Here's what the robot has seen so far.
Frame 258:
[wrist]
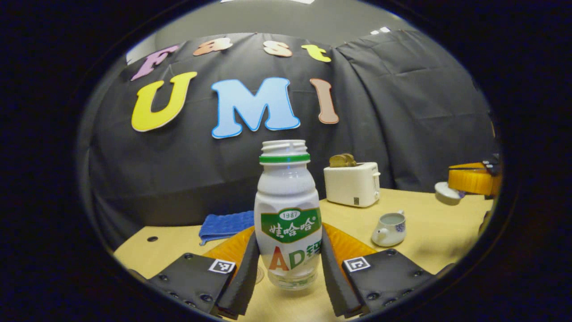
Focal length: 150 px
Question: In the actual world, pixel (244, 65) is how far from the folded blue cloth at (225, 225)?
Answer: 31.8 inches.

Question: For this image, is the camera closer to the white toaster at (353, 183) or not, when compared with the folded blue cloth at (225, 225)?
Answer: Nope.

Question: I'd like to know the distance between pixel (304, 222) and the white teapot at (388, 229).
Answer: 8.5 inches.

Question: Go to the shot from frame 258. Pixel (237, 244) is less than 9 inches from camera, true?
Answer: Yep.

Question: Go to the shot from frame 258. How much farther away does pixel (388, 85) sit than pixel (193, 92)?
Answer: 6.0 inches.

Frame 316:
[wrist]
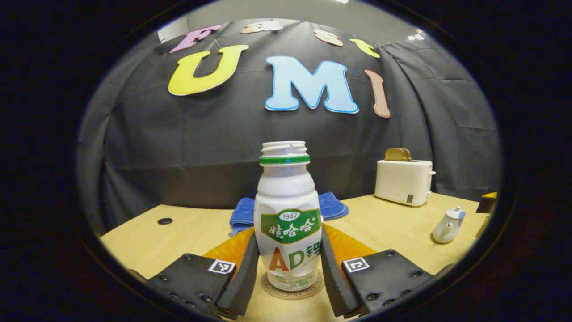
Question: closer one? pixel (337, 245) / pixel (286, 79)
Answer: Pixel (337, 245).

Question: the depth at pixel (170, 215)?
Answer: 13.7 inches.

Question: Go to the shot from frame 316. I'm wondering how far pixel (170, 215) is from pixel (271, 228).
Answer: 19.2 inches.

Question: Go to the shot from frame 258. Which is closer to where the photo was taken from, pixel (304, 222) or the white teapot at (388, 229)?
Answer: Pixel (304, 222).

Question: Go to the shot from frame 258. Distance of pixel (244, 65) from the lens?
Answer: 21.4 inches.

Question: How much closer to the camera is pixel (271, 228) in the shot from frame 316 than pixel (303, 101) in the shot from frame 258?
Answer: 21.1 inches.

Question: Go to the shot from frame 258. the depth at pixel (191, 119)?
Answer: 17.8 inches.

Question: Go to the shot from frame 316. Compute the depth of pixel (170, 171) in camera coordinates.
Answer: 15.0 inches.

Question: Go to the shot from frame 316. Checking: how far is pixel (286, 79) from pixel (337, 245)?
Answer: 21.9 inches.

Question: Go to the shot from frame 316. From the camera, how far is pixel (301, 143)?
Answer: 4.3 inches.

